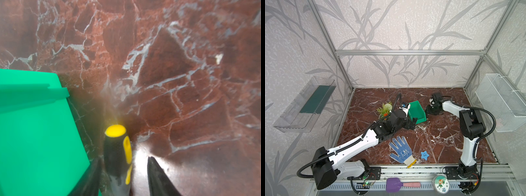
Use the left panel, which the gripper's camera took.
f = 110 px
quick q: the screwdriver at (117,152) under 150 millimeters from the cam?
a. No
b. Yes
b
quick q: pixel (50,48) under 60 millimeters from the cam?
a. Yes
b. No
b
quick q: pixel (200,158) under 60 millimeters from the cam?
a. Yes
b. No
b
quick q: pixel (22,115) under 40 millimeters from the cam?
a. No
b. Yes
a
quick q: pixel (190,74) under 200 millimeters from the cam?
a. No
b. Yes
b
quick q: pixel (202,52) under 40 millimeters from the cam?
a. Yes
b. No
b
